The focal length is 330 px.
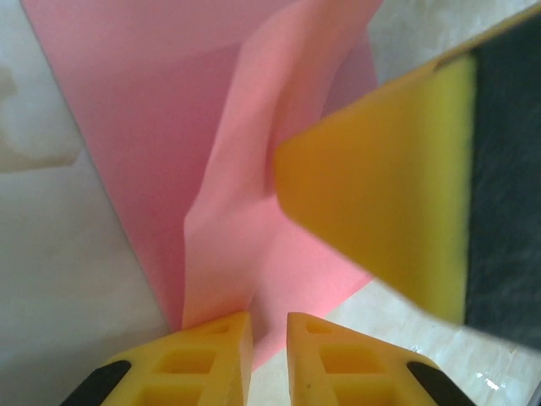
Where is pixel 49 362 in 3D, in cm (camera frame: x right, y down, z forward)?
(-4.5, 3.2, 6.8)

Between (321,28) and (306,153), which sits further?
(321,28)

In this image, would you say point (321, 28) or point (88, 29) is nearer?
point (88, 29)

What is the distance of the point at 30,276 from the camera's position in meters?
0.065

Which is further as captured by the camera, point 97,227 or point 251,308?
point 251,308

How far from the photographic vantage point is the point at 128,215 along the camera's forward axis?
74 millimetres

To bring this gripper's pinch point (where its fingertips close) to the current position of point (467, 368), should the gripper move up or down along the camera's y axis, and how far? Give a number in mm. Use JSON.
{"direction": "down", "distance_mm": 56}

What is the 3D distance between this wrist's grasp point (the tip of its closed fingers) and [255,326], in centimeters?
0.5

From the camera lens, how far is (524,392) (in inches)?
9.64

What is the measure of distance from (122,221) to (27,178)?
0.019 metres

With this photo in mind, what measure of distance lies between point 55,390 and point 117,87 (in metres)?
0.065

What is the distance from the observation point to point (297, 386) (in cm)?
6.9

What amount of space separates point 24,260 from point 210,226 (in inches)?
1.56

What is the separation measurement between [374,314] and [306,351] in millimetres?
70

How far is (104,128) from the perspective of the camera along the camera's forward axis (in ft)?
0.227

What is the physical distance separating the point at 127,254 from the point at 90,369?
2.6cm

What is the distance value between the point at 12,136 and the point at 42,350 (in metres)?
0.043

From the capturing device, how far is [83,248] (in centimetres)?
6.9

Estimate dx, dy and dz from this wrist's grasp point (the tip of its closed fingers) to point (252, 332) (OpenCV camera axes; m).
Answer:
(-0.005, 0.003, 0.003)

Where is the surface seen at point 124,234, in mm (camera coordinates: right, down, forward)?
(-31, 6, 74)

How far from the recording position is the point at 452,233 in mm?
37

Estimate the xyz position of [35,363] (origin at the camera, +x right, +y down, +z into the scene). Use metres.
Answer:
(-0.046, 0.032, 0.067)

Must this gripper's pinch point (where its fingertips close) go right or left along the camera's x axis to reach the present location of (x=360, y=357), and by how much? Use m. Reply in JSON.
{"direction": "right", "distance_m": 0.020}

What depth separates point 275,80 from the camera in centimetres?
9.2

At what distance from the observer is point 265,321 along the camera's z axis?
0.324 feet
